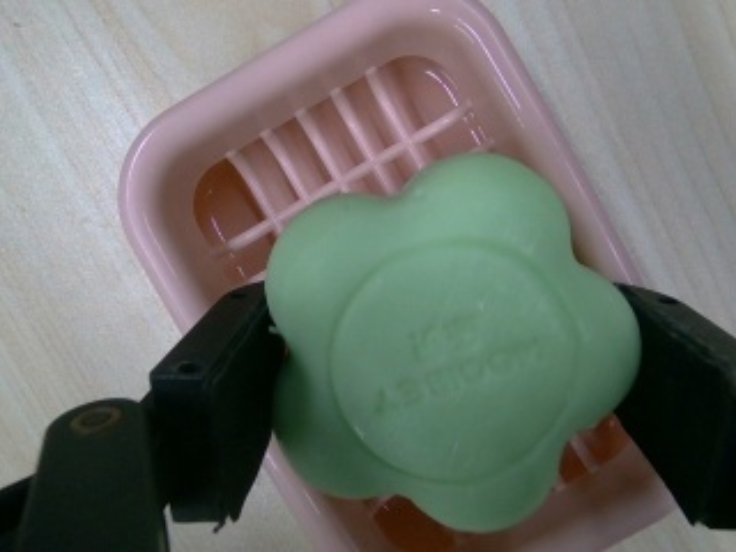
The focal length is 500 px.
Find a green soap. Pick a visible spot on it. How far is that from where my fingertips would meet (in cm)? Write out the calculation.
Where the fingertips would meet: pixel (434, 304), depth ≈ 11.2 cm
Green soap: pixel (461, 336), depth ≈ 6.6 cm
Ahead = object depth − fingertip depth = 6.6 − 11.2 = -4.6 cm
Right of the fingertips ≈ 0.0 cm
Down from the fingertips ≈ 0.2 cm
Total distance = √(ahead² + right² + down²) = √((-4.6)² + 0.0² + 0.2²) = 4.6 cm
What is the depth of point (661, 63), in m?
0.13
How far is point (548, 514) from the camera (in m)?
0.11
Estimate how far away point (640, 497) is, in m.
0.10
